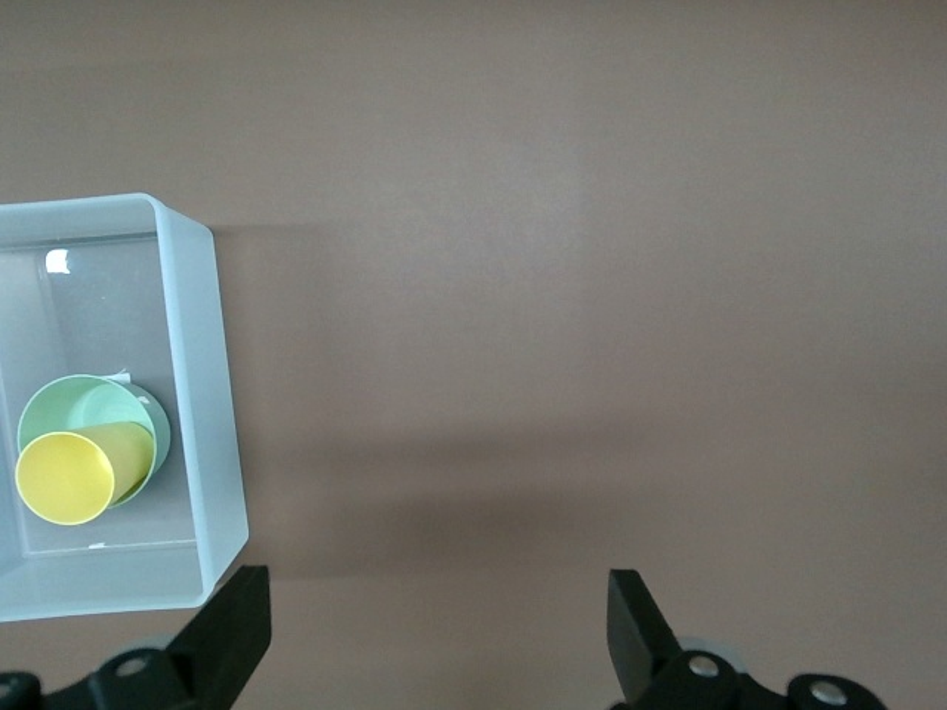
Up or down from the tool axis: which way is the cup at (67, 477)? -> down
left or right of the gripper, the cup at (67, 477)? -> left
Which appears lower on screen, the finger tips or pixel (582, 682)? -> pixel (582, 682)
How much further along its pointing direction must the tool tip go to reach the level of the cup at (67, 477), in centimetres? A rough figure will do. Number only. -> 27
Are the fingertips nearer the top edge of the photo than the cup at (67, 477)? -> no
